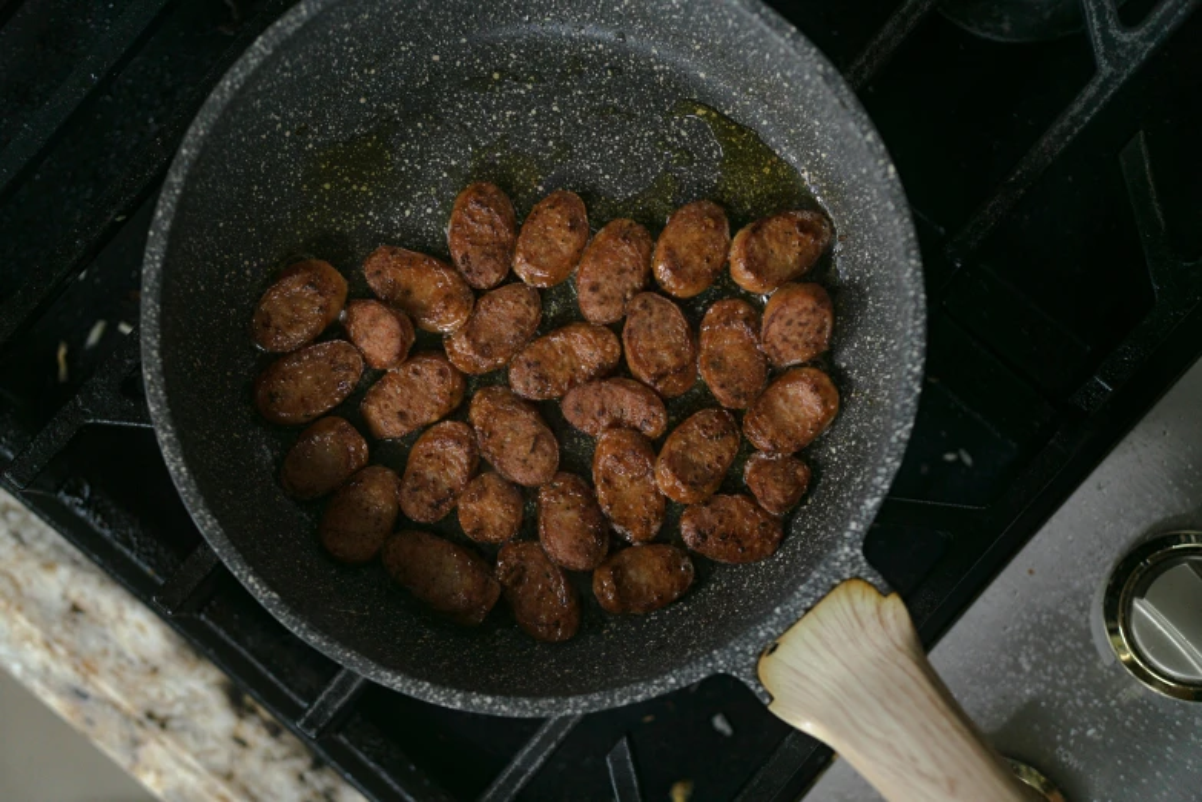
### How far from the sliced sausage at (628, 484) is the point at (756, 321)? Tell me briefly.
Close to 2.9 inches.

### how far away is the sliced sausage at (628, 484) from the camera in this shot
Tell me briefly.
20.8 inches from the camera.

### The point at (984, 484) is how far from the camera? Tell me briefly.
About 22.8 inches from the camera.

